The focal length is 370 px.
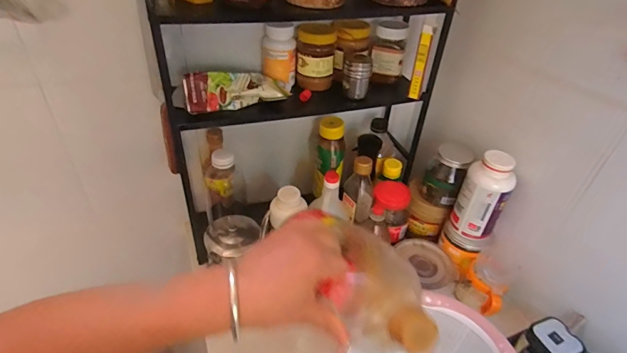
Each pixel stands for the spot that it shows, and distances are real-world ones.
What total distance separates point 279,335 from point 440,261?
34.9 cm

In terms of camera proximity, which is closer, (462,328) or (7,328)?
(7,328)

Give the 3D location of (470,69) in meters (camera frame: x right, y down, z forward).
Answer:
(0.341, -0.232, 0.815)

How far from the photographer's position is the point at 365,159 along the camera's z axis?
0.73m

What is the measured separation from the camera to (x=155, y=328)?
311mm

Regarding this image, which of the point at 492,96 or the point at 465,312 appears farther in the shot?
the point at 492,96

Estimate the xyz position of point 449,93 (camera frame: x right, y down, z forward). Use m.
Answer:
(0.306, -0.186, 0.842)

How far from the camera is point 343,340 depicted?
340 mm

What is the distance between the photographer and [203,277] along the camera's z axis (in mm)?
330

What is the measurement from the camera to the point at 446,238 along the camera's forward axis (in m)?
0.79

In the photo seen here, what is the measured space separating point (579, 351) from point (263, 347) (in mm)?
530

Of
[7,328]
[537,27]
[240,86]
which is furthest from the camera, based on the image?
[537,27]

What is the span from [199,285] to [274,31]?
1.642 ft

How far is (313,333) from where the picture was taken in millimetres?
680

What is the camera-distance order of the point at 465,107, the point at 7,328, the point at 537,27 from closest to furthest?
the point at 7,328 → the point at 537,27 → the point at 465,107

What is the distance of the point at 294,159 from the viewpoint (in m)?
0.92

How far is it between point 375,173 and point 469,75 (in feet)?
0.97

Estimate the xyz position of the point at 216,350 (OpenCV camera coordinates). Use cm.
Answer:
(-17.6, 31.6, 68.0)

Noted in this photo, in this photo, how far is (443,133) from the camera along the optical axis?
0.85 m

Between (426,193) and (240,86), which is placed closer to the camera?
(240,86)

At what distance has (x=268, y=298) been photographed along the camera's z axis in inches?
11.85

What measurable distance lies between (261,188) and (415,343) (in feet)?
2.26

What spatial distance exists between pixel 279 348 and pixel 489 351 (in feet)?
1.17
